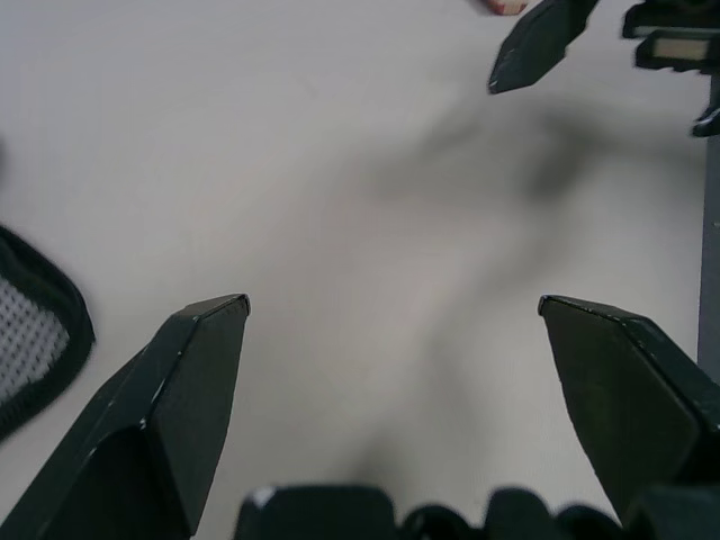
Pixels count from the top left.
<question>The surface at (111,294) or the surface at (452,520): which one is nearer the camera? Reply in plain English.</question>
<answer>The surface at (452,520), by the look of it.</answer>
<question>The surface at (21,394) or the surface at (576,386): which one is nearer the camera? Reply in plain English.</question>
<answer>The surface at (576,386), by the look of it.</answer>
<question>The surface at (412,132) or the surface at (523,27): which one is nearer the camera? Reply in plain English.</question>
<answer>The surface at (523,27), by the look of it.</answer>
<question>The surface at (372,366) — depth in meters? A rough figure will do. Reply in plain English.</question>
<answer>About 0.15 m.</answer>
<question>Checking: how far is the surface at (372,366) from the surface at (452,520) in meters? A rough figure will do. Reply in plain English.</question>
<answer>The distance is about 0.10 m.</answer>
